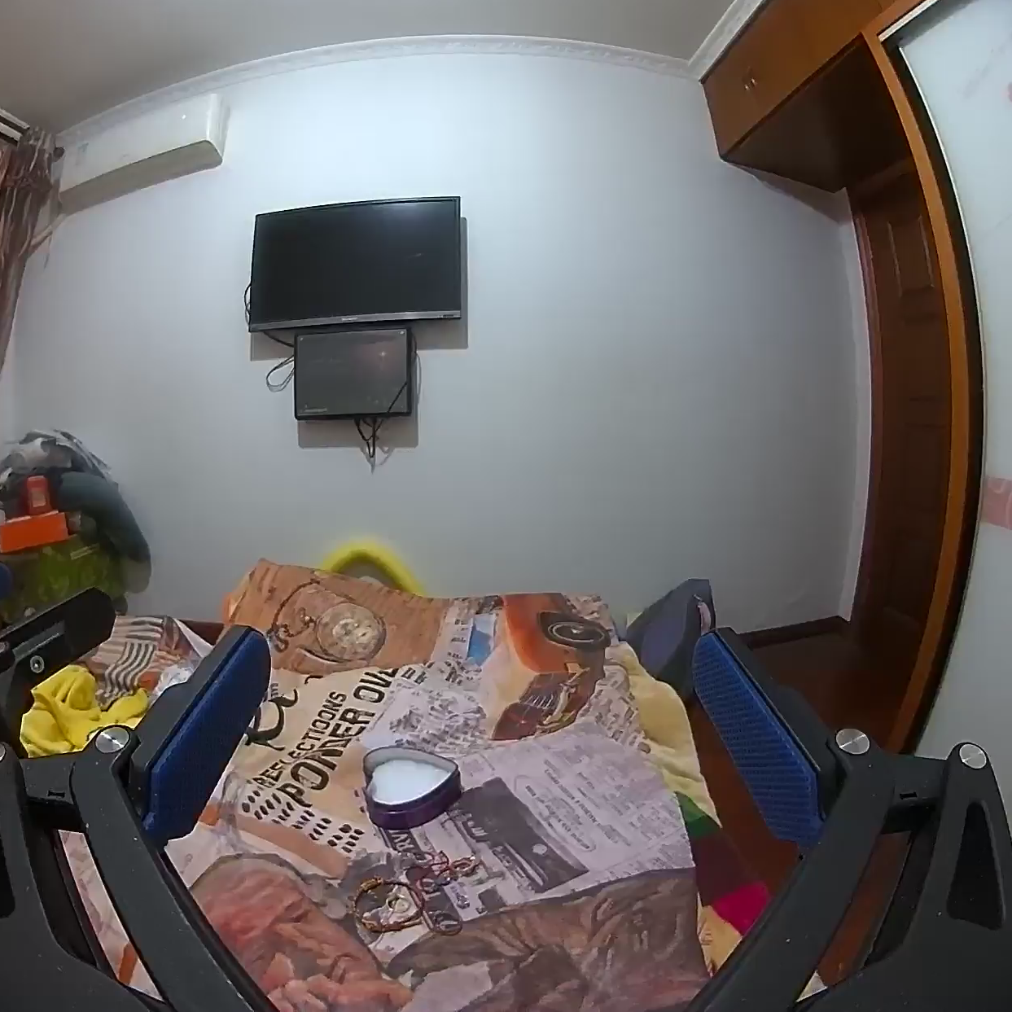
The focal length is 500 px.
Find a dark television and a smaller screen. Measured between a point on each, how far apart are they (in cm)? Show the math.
Dark television: at (357, 264), depth ≈ 151.4 cm
Smaller screen: at (355, 375), depth ≈ 156.0 cm
Difference across the image ≈ 38.0 cm
Depth difference = 156.0 - 151.4 = 4.6 cm
Straight-line distance = sqrt(difference across the image^2 + depth difference^2) = sqrt(38.0^2 + 4.6^2) = 38.3 cm
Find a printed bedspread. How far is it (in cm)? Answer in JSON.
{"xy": [575, 768], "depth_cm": 47.5}
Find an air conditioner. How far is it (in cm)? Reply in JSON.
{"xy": [143, 154], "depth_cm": 131.8}
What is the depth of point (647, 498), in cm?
173.0
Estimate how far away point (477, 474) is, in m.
1.692
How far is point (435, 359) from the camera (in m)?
1.634
